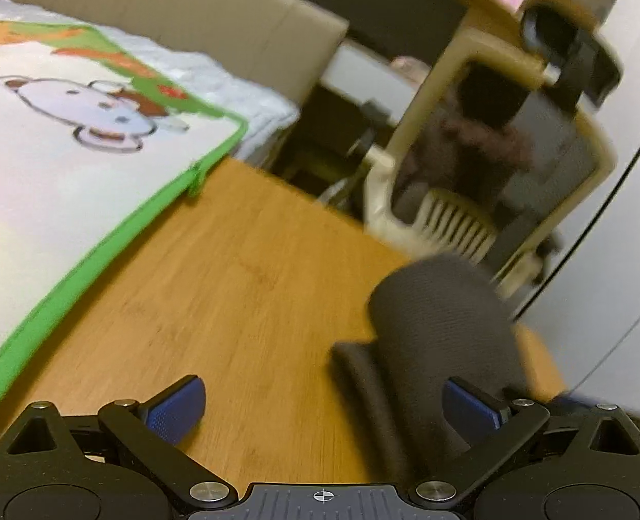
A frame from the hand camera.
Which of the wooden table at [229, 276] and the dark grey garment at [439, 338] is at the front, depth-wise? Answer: The dark grey garment
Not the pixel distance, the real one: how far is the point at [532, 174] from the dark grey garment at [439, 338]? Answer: 74.7 centimeters
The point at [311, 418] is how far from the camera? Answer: 20.4 centimeters
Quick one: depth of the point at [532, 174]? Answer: 73.8 centimeters
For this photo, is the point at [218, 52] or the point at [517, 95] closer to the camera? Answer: The point at [517, 95]
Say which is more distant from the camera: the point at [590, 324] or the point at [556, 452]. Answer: The point at [590, 324]
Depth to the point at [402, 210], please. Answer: 86.3 centimeters
